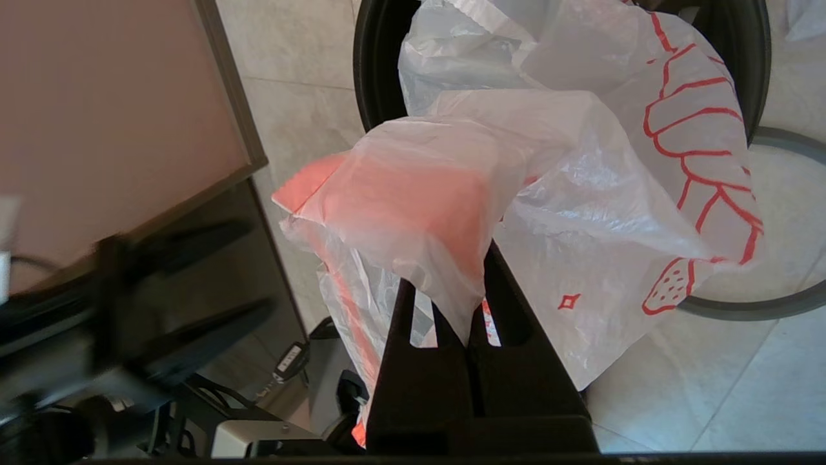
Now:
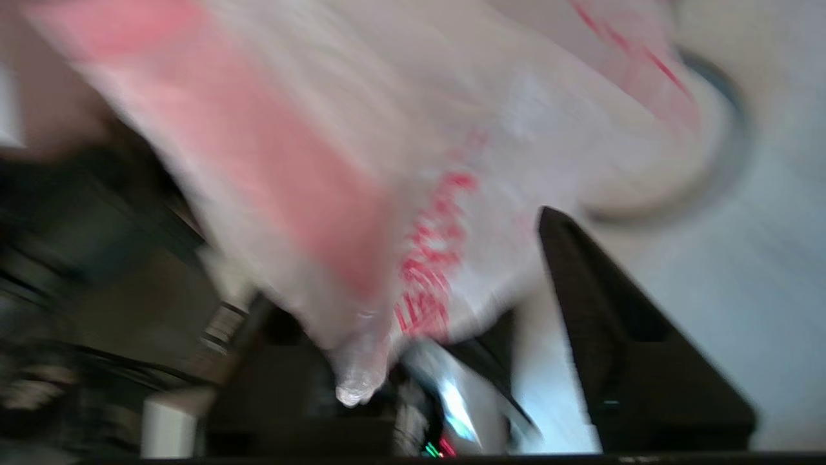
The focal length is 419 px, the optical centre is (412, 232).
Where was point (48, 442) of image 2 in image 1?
[142, 444]
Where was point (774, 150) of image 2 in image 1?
out of view
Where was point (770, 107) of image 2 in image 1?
out of view
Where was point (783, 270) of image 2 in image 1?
out of view
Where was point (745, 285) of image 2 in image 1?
out of view
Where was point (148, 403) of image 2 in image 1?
[218, 428]
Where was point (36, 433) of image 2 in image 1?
[135, 434]
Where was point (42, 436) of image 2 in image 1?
[138, 438]
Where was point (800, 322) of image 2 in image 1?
out of view
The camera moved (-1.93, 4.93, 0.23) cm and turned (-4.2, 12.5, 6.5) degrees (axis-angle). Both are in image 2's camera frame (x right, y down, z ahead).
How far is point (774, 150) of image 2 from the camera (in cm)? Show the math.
Same point in image 1: out of view, so can't triangulate
Depth by eye ≈ 50.4 cm
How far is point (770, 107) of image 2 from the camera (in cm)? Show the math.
Same point in image 1: out of view, so can't triangulate
Depth by eye ≈ 47.6 cm
